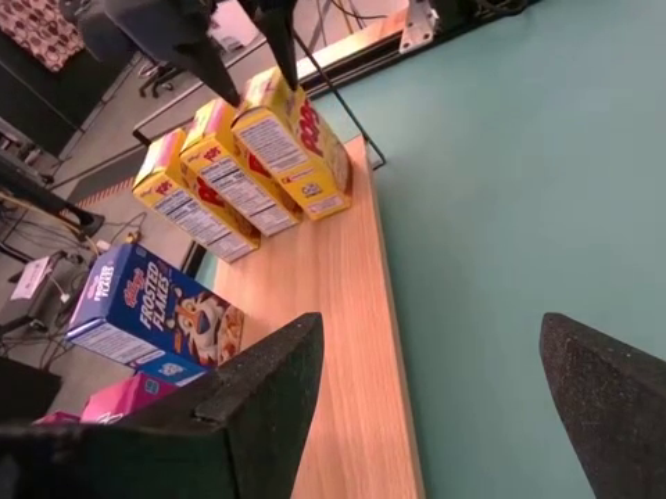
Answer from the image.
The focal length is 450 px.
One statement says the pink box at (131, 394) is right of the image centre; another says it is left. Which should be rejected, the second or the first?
The first

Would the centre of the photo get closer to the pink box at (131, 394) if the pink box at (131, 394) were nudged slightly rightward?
Yes

